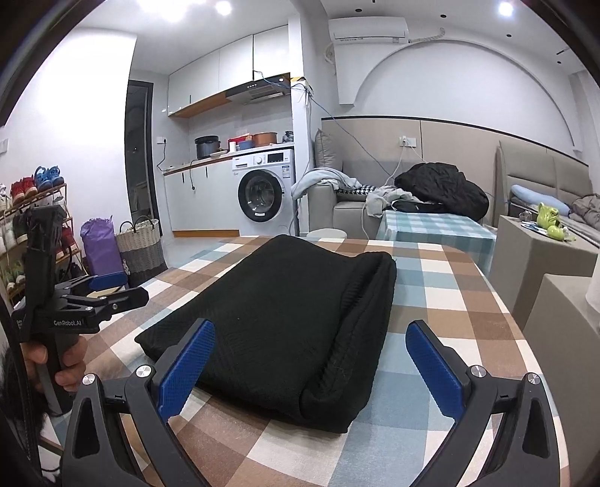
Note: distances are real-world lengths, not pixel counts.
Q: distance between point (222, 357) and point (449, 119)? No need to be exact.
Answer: 3108 mm
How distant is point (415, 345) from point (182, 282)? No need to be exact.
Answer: 470 mm
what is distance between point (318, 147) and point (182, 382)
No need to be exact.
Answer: 2317 mm
